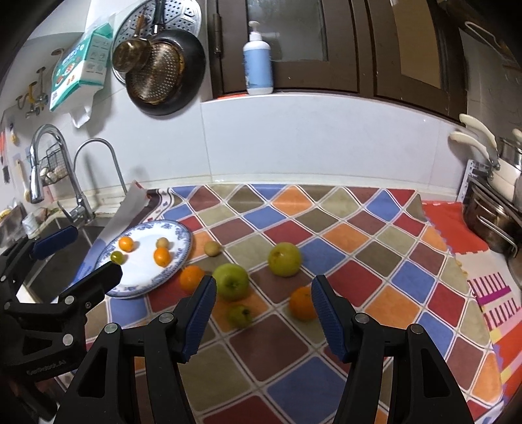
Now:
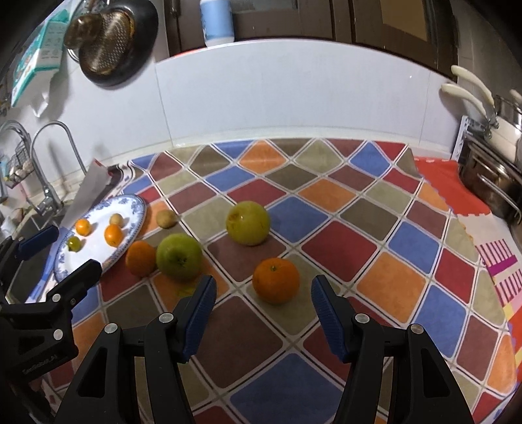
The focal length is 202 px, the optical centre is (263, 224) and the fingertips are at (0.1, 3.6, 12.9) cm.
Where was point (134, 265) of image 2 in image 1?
[189, 285]
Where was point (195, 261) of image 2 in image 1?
[245, 286]
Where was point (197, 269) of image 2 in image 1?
[244, 292]
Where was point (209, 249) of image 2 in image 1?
[251, 277]
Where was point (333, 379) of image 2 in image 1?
[344, 376]
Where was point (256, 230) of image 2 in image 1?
[292, 265]
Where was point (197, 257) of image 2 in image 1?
[246, 283]
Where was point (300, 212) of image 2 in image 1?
[323, 251]
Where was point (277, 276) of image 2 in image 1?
[308, 300]
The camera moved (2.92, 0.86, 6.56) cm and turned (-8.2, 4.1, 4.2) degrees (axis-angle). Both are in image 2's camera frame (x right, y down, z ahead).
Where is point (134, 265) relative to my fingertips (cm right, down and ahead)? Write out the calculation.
Match in image 1: (189, 285)
Lens distortion: too large to triangulate
Depth ≈ 18.5 cm
Right of the camera ≈ -14.2 cm
Down from the camera ≈ 4.5 cm
From the fingertips = (right, down, depth) - fingertips = (-14.2, 4.5, 18.5) - (0.1, 3.6, 12.9) = (-14.3, 0.9, 5.6) cm
Between the fingers? no
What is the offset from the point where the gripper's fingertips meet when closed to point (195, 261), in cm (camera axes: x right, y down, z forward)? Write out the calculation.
Match in image 1: (245, 286)
Lens distortion: small
Without the rotation = (245, 286) rotated by (8.2, -4.1, -4.2) degrees = (235, 258)
Disparity in x = 235 - 195 = 40 px
Pixels from centre = 235 - 263 = -28 px
Depth = (focal length * move right - pixels from centre * move ahead) / disparity = (202 * 2.92 - (-28) * 6.56) / 40 = (589.84 - (-183.68)) / 40 = 773.52 / 40 = 19.3 cm
Right of the camera ≈ -6.9 cm
Down from the camera ≈ 3.8 cm
From the fingertips = (right, down, depth) - fingertips = (-6.9, 3.8, 19.3) - (0.1, 3.6, 12.9) = (-7.0, 0.2, 6.4) cm
Between the fingers? no
